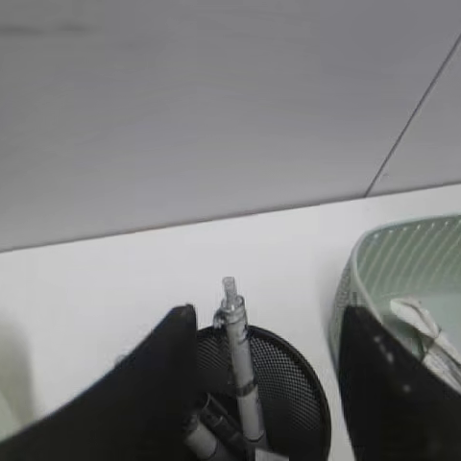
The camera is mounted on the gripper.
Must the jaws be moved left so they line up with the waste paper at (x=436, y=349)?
no
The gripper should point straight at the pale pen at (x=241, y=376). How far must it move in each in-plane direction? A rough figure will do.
1 centimetre to the left, 8 centimetres down
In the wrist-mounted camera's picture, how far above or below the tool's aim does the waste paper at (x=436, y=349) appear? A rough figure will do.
13 centimetres down
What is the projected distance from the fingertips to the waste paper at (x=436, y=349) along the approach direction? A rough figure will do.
17 centimetres
